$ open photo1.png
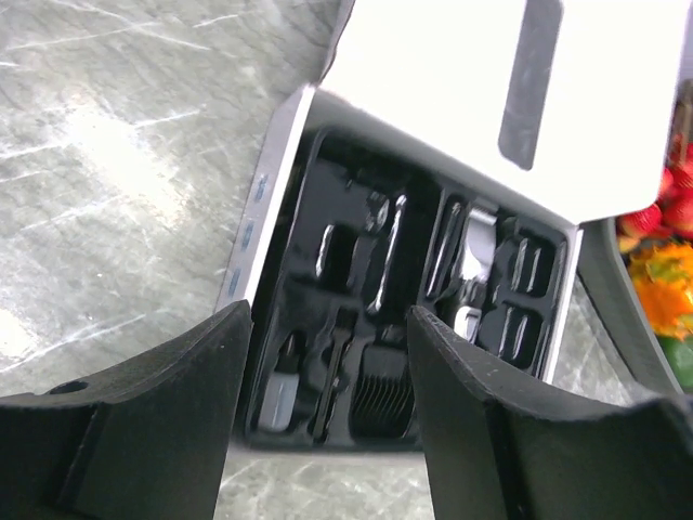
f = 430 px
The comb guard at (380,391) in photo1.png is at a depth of 277 mm.
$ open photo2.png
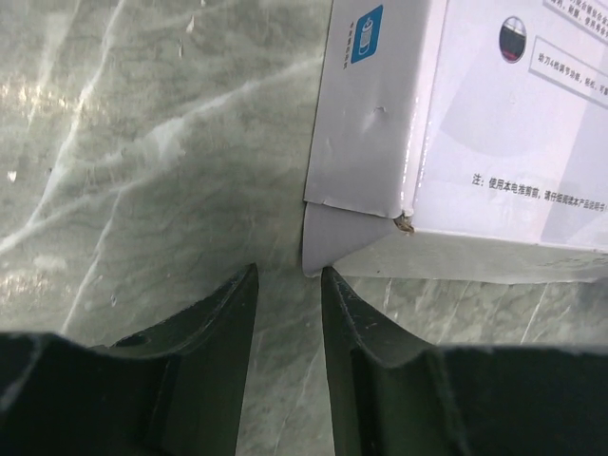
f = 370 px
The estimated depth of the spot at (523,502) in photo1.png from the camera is 61 mm.
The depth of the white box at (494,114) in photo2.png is 121 mm.
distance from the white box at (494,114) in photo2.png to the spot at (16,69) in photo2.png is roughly 149 mm
